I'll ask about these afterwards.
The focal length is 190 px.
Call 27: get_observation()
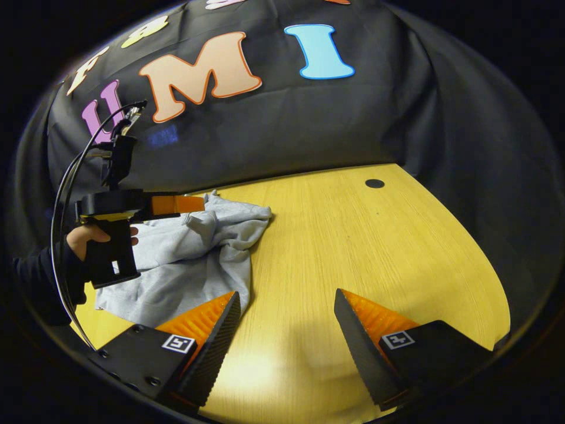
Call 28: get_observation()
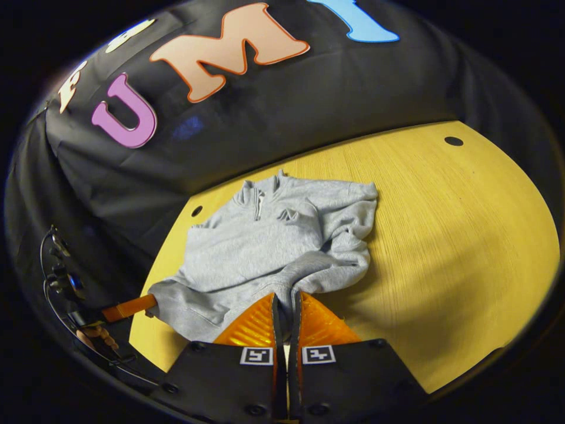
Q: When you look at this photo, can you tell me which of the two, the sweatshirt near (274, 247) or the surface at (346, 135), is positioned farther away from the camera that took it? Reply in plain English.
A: I'd go with the surface at (346, 135).
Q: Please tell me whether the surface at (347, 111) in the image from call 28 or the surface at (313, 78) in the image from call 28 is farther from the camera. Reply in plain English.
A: The surface at (347, 111) in the image from call 28, by depth.
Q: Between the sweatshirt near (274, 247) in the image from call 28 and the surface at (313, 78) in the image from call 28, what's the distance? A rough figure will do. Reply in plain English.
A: About 45 centimetres, straight-line.
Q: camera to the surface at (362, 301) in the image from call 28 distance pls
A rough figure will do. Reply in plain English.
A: Its depth is about 21 centimetres.
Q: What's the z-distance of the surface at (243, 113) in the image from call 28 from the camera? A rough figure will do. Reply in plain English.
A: 44 centimetres or so.
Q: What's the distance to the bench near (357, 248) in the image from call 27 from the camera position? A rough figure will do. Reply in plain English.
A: Estimated at 31 centimetres.
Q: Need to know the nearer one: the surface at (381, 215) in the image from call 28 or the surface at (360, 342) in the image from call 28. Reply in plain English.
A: Should be the surface at (360, 342) in the image from call 28.
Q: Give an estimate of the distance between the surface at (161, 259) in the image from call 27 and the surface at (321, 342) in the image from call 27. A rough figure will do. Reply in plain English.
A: About 36 centimetres.
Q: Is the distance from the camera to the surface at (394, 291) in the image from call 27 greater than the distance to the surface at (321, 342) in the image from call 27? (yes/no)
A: yes
